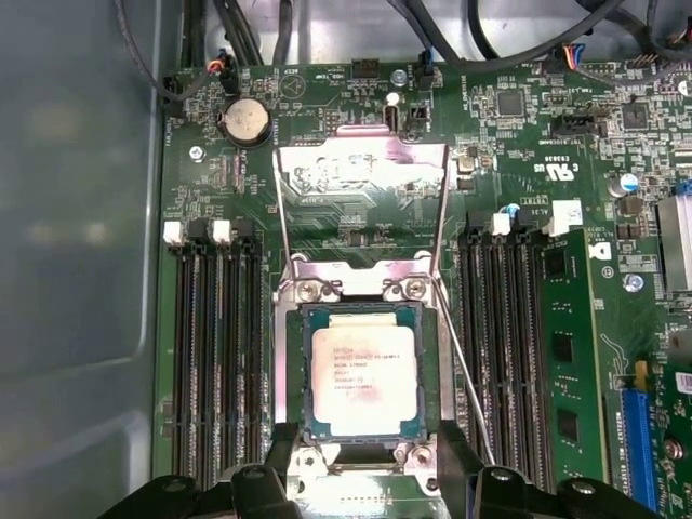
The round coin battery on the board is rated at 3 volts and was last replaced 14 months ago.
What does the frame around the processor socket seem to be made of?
Shiny metal
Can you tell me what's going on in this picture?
A computer motherboard sits in a metal case with its processor socket open and a chip in place, while dark gripper parts reach in from the bottom edge.
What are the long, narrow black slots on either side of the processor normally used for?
Holding memory (RAM) modules
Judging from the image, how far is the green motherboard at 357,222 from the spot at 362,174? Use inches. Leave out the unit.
0.9
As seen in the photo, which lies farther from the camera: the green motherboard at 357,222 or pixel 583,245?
green motherboard at 357,222
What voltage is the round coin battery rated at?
3 volts
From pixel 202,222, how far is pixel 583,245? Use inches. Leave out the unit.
5.9
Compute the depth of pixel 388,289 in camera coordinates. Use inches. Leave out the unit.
7.3
